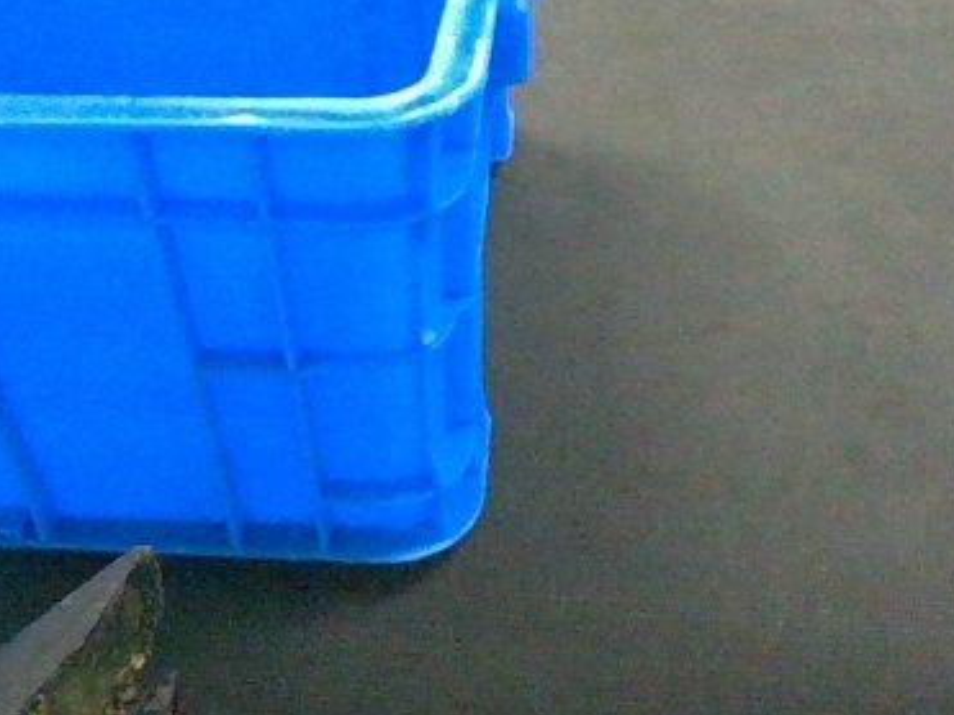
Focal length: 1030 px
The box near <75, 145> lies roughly 18.6 cm from the fingertips.
